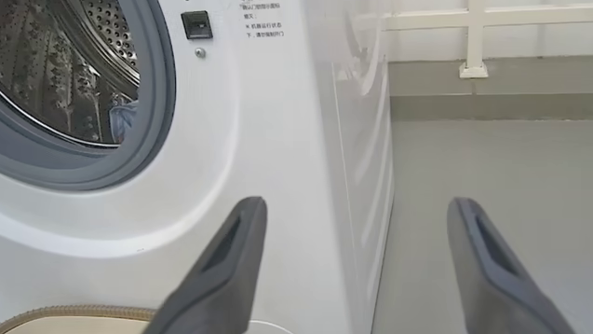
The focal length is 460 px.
Estimate the camera's range to the point at <224, 44>. 361 millimeters
How much is the distance from the point at <441, 92> to the white railing at <584, 11>? 360 millimeters
How far back from the lens is the white railing at <584, 11>? 927 millimeters
Going by depth from the camera, is the point at <93, 3> the nearer one relative to the point at <521, 58>? Yes or no? Yes
Find which of the point at <405, 132> and the point at <259, 12> lies farther from the camera. The point at <405, 132>
Range to the point at <441, 92>? 1023 millimeters
From this vantage point, how far off is the point at <488, 148>? 936 millimeters
